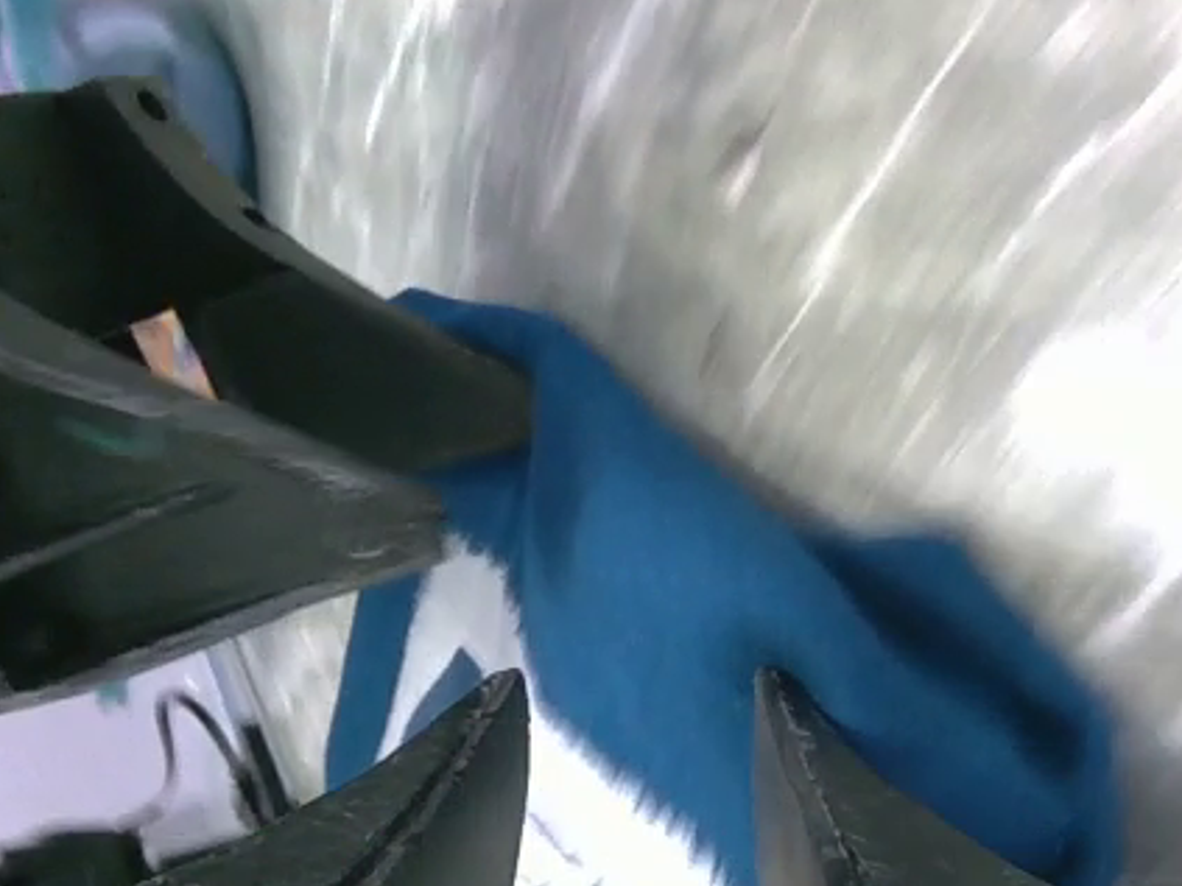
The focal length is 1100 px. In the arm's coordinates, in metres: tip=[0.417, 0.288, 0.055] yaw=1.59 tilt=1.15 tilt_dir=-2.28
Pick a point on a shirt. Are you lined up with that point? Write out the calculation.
Shirt: pixel (711, 596)
Spot straight below the gripper: (866, 653)
Offset right in the image ~ -0.014 m
Offset up in the image ~ 0.008 m
Image right, in the arm's axes = (cos(yaw), sin(yaw)) = (cos(1.59), sin(1.59)) = (-0.019, 1.000)
Image up, in the arm's axes = (-sin(yaw), cos(yaw)) = (-1.000, -0.019)
Move = offset right * image right + offset up * image up = -0.014 * (-0.019, 1.000) + 0.008 * (-1.000, -0.019) = (-0.008, -0.014) m
Goal = tip + move = (0.417, 0.288) + (-0.008, -0.014) = (0.409, 0.274) m
Length of the move = sqrt((-0.008)**2 + (-0.014)**2) = 0.016 m
Lined up (within 0.02 m)? 0.016 < 0.02, so yes
